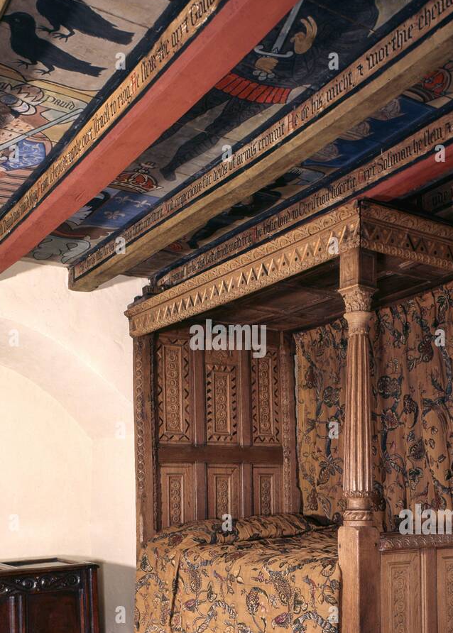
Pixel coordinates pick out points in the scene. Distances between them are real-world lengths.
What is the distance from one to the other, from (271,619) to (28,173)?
2.91m

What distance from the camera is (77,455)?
6927 mm

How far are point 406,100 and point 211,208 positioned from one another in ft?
4.63

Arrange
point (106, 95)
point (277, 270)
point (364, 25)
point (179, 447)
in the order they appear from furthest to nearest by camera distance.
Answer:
point (179, 447), point (277, 270), point (106, 95), point (364, 25)

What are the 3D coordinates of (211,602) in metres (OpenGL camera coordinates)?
(-0.09, -1.82, -4.84)

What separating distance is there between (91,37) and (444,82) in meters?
1.51

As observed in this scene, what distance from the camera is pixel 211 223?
17.4 ft

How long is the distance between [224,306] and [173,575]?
6.47 ft

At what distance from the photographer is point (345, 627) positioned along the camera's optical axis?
383cm

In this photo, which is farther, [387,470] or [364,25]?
[387,470]

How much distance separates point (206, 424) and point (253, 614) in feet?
7.30

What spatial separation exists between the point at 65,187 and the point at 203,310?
1568mm

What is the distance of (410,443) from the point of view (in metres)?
5.08

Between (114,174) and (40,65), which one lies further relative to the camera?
(114,174)

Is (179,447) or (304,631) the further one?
(179,447)

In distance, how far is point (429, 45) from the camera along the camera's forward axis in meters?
2.95

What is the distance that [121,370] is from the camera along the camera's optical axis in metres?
6.33

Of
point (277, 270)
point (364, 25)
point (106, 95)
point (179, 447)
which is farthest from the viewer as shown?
point (179, 447)

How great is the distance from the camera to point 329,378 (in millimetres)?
6268

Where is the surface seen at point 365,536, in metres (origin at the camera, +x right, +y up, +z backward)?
(0.70, -1.12, -3.87)

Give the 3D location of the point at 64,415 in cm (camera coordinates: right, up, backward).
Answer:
(-145, -89, -696)

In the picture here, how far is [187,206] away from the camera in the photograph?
469 cm

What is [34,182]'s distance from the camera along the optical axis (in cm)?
466
